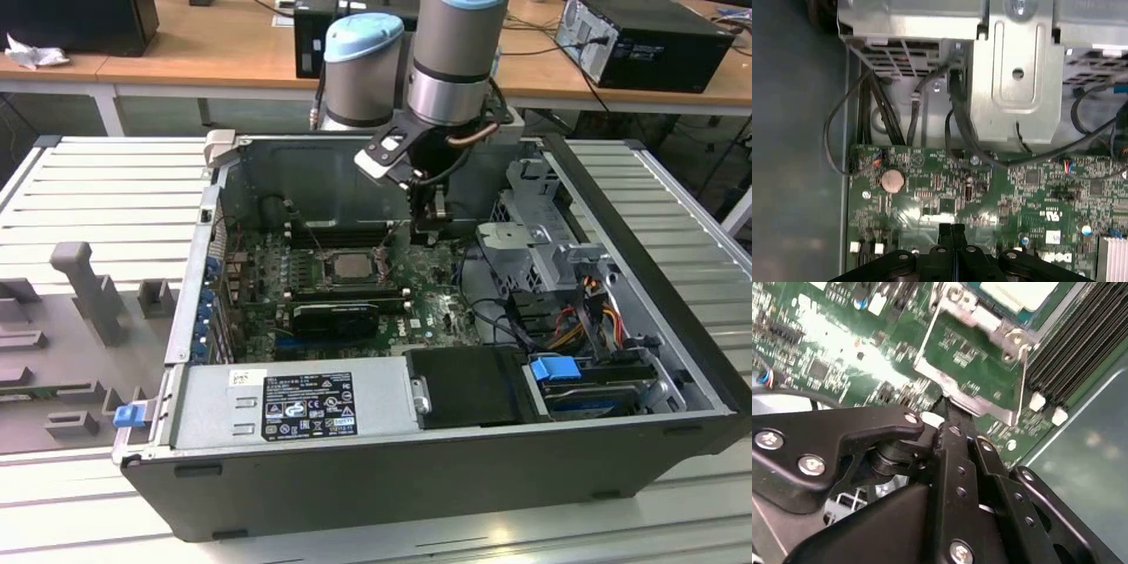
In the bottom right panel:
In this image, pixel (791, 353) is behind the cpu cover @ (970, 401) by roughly 29 millimeters.
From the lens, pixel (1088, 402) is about 202 millimeters away.
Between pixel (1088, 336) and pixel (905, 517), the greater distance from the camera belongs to pixel (1088, 336).
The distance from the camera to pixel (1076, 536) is 97 millimeters.
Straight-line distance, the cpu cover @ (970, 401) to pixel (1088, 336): 95 millimeters.
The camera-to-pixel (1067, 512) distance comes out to 107 millimeters.
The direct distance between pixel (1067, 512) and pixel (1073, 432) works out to 110 millimeters.
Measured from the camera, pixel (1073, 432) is 204 millimeters away.
